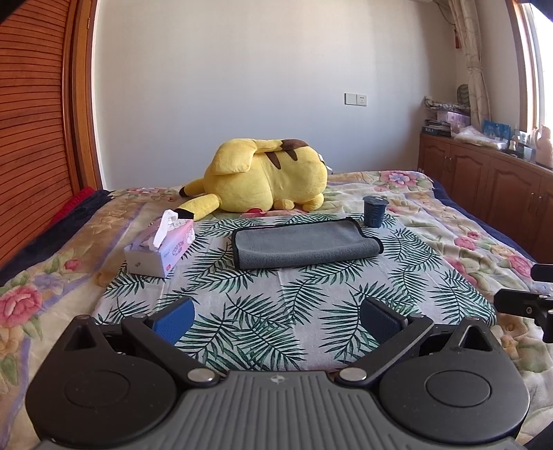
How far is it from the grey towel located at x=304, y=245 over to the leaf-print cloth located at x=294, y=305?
0.171m or so.
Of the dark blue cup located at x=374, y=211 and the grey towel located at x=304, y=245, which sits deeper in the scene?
The more distant is the dark blue cup.
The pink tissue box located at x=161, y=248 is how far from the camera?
It's roughly 0.418m from the lens.
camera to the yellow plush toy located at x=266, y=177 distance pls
It's 0.748m away.
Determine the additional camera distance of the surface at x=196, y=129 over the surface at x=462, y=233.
0.930m.
